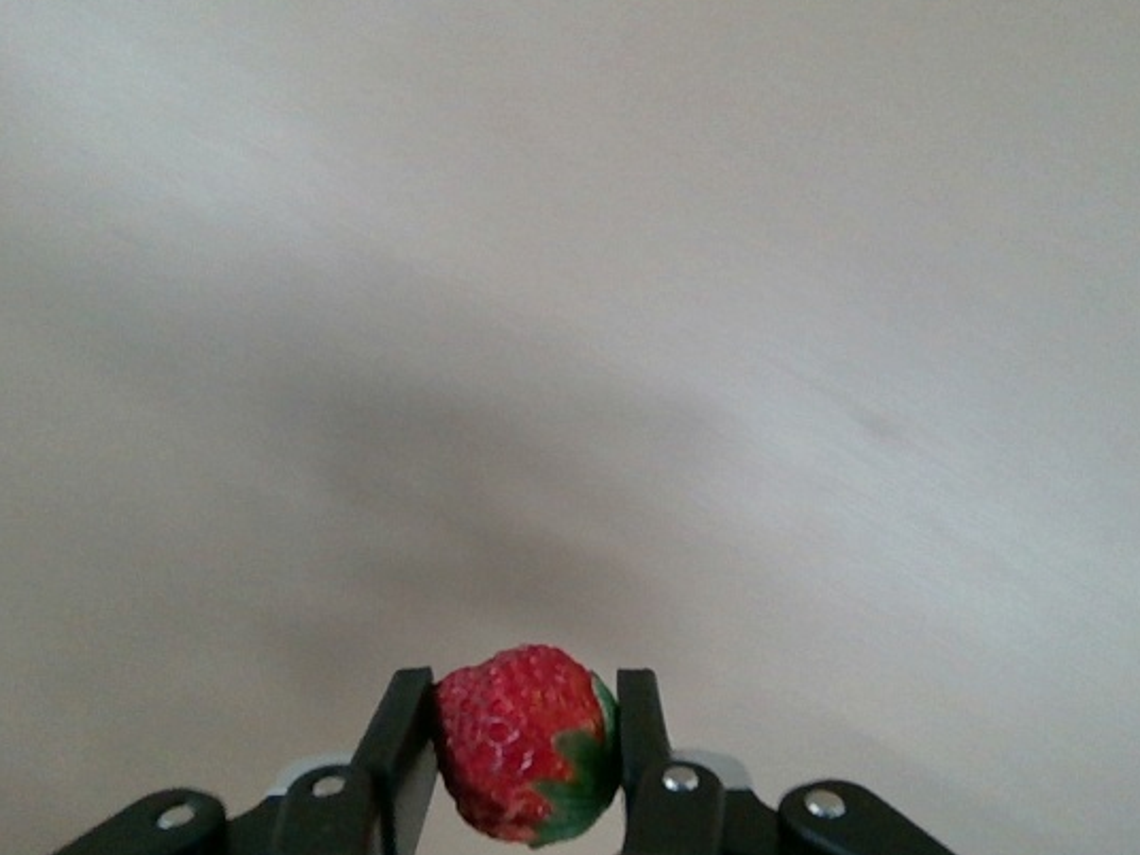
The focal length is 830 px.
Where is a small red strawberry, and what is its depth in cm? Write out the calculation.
Position in the image: (528, 766)
Endpoints: (527, 645), (527, 843)
Size in pixels = 843 - 645 = 198 px
Actual size ≈ 3.2 cm
Distance = focal length × actual size / size in pixels = 830 × 3.2 / 198 = 13.4 cm
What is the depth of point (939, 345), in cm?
24.6
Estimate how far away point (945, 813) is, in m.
0.244
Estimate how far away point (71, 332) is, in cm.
26.7
